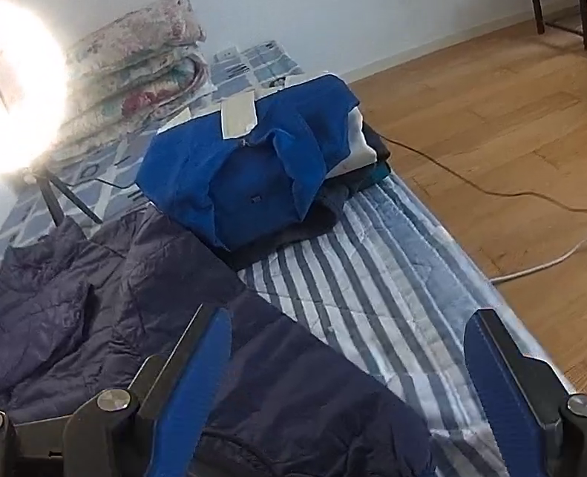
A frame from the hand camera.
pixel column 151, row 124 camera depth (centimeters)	129.7
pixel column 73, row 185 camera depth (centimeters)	117.5
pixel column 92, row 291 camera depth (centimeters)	63.3
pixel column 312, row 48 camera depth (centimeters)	170.3
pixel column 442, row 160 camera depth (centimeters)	114.9
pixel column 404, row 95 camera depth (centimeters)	153.7
